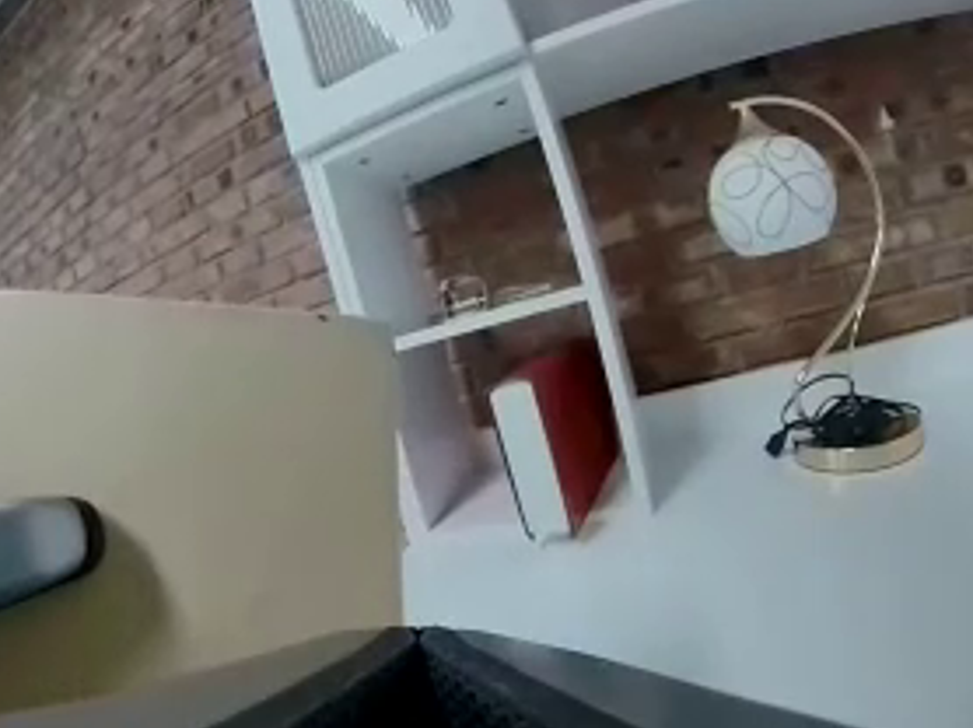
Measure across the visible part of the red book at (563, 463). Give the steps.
Real size ≈ 18.5 cm
Endpoints: (540, 355), (578, 529)
Size in pixels = √((578 - 540)² + (529 - 355)²) = 178 px
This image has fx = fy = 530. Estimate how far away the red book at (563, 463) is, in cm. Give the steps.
Depth = focal length · real size / size in pixels = 530 · 18.5 / 178 = 55.1 cm
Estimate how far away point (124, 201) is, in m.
1.205
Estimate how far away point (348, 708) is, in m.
0.080
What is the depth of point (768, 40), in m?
0.563
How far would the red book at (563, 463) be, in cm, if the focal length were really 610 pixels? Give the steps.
Depth = focal length · real size / size in pixels = 610 · 18.5 / 178 = 63.4 cm
